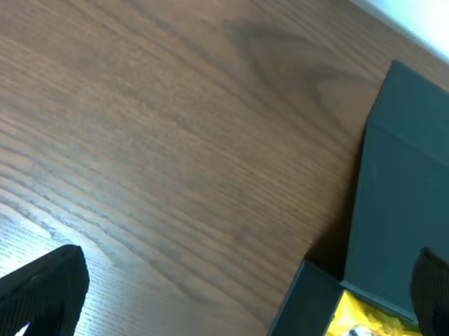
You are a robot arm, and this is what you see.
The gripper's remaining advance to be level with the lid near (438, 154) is 28.6 cm.
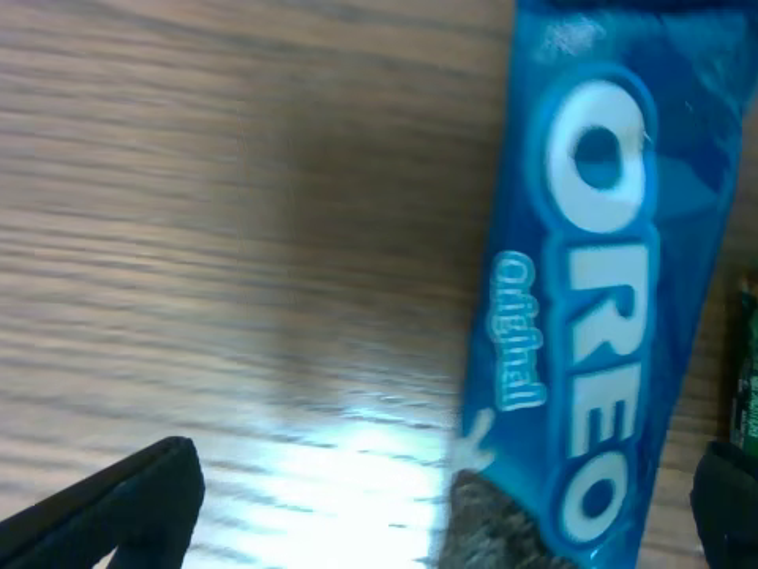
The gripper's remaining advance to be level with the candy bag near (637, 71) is 3.9 cm.
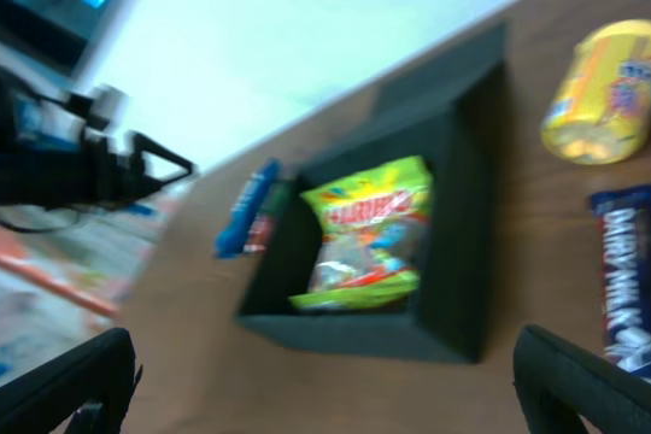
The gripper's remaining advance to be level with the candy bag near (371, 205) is 28.6 cm.
